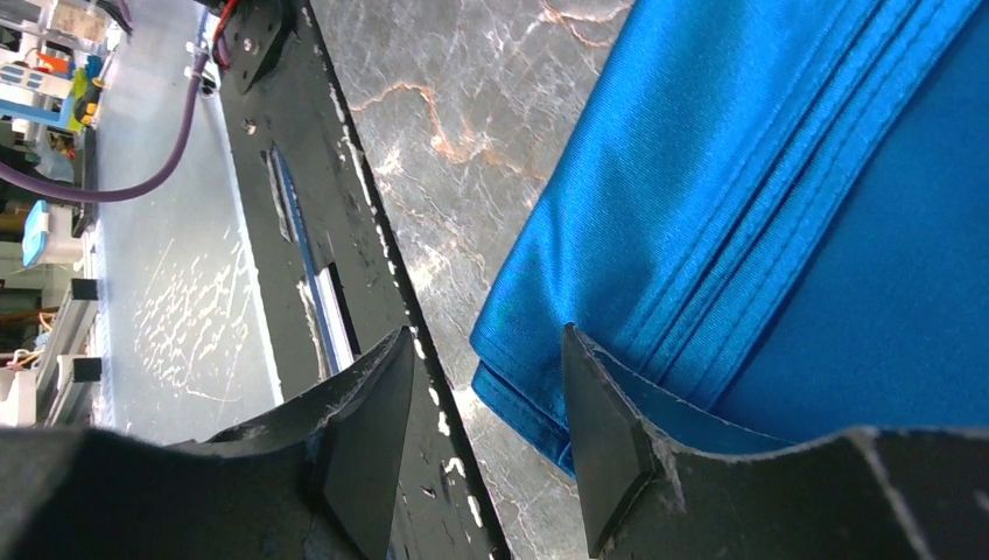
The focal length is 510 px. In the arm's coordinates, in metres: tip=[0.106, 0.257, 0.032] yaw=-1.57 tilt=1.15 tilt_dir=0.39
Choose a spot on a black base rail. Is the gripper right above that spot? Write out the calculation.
Black base rail: at (338, 233)
Going straight down, the gripper lands at: (524, 338)
Offset right in the picture ~ -0.128 m
Offset up in the picture ~ 0.054 m
Picture right, in the arm's axes = (cos(yaw), sin(yaw)) = (cos(-1.57), sin(-1.57)) = (0.001, -1.000)
Picture up, in the arm's axes = (-sin(yaw), cos(yaw)) = (1.000, 0.001)
Move = offset right * picture right + offset up * picture up = -0.128 * (0.001, -1.000) + 0.054 * (1.000, 0.001) = (0.054, 0.128) m
Target = tip + move = (0.106, 0.257) + (0.054, 0.128) = (0.160, 0.385) m
Distance to move = sqrt(0.054**2 + 0.128**2) = 0.139 m
Lined up (within 0.02 m)? 0.139 >= 0.02, so no
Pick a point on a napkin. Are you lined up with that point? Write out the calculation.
Napkin: at (758, 210)
Going straight down, the gripper lands at: (524, 338)
Offset right in the picture ~ 0.070 m
Offset up in the picture ~ 0.031 m
Picture right, in the arm's axes = (cos(yaw), sin(yaw)) = (cos(-1.57), sin(-1.57)) = (0.001, -1.000)
Picture up, in the arm's axes = (-sin(yaw), cos(yaw)) = (1.000, 0.001)
Move = offset right * picture right + offset up * picture up = 0.070 * (0.001, -1.000) + 0.031 * (1.000, 0.001) = (0.031, -0.070) m
Target = tip + move = (0.106, 0.257) + (0.031, -0.070) = (0.137, 0.187) m
Distance to move = sqrt(0.031**2 + (-0.070)**2) = 0.077 m
Lined up (within 0.02 m)? 0.077 >= 0.02, so no
